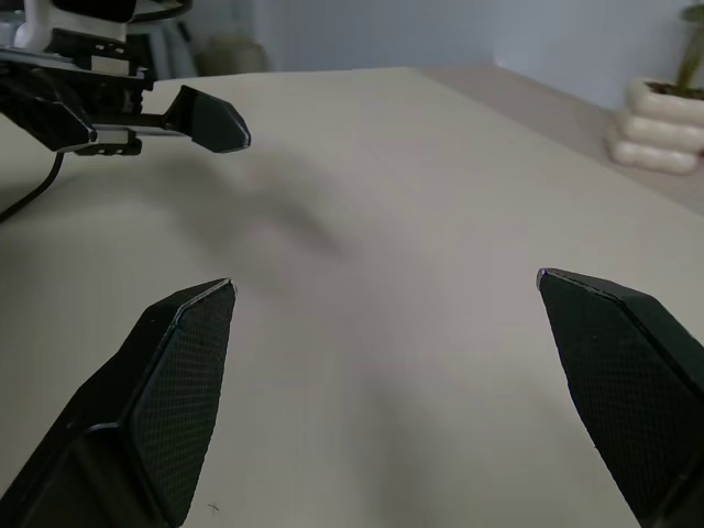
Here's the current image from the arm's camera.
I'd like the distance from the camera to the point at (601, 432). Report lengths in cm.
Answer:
Approx. 7.7 centimeters
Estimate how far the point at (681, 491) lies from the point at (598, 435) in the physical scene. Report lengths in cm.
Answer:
Approx. 1.7 centimeters
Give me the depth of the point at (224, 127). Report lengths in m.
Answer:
Approx. 0.245 meters
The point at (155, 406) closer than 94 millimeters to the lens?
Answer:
Yes
